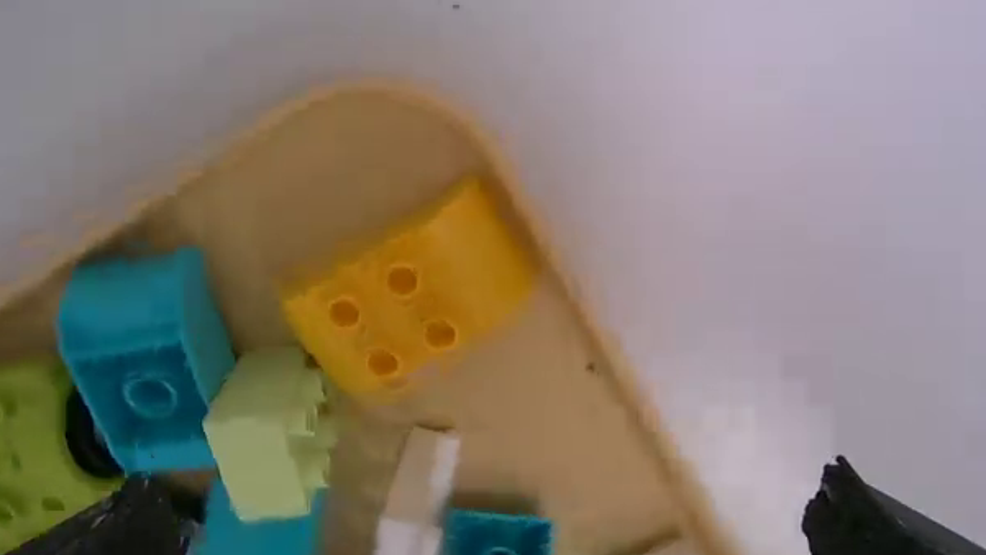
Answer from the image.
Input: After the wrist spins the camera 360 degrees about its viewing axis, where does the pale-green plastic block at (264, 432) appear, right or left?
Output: left
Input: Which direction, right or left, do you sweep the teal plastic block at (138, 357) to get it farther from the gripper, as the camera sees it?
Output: left
